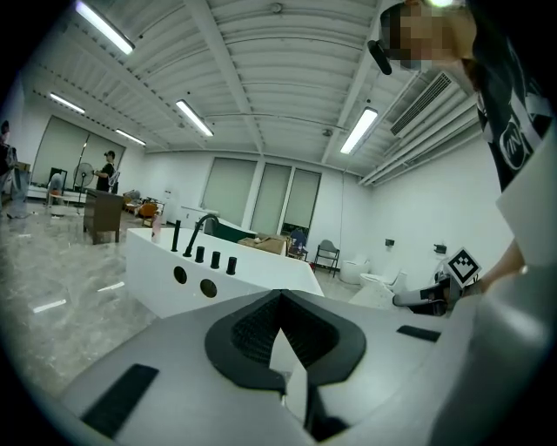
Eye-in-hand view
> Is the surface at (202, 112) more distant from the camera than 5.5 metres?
Nope.
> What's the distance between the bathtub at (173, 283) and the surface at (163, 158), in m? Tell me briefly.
roughly 6.16 metres
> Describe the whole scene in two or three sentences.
A wide-angle view shows a bright, spacious room with a shiny tiled floor, long ceiling lights and tall windows with blinds. A tub with a faucet stands in the middle, with chairs and other items further back. One person is close by on the right, and others are in the background on the left.
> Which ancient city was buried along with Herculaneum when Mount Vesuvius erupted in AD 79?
Pompeii
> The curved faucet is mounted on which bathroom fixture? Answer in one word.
Bathtub
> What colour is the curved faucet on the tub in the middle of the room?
Black
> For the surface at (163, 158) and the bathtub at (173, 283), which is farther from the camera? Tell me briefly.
The surface at (163, 158) is the farther one.
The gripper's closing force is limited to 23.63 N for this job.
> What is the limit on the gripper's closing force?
23.63 N
